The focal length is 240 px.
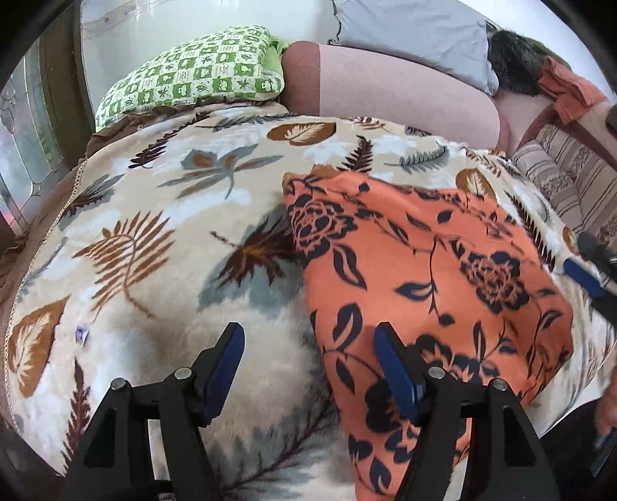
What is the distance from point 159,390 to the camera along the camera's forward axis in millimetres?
60

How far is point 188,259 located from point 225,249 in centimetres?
3.7

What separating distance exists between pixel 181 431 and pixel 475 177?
57.4 cm

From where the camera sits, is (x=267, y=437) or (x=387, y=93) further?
(x=387, y=93)

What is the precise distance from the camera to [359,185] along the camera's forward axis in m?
0.22

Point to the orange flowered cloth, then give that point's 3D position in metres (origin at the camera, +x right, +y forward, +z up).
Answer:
(424, 270), at (0.084, 0.154, -0.004)

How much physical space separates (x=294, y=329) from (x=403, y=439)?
0.11m

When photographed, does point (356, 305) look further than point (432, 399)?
Yes

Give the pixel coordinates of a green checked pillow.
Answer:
(193, 73)

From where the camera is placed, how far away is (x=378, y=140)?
1.390ft

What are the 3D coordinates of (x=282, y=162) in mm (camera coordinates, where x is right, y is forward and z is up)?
(-37, 333, 156)

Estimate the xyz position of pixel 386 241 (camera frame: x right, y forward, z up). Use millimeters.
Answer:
(58, 165, 17)

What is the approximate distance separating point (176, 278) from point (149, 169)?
0.854ft

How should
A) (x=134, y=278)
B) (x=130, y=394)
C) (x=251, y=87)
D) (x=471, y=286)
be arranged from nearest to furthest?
(x=130, y=394) → (x=471, y=286) → (x=134, y=278) → (x=251, y=87)

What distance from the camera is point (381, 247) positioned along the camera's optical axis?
16.0 centimetres

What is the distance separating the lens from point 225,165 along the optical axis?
316 mm

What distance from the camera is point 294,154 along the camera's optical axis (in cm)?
35.2

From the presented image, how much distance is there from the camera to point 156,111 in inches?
14.21

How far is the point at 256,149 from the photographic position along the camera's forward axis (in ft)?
1.16

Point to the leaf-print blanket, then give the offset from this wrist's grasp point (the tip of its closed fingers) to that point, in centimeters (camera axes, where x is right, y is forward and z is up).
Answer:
(154,239), offset (-16.2, 8.3, 6.2)
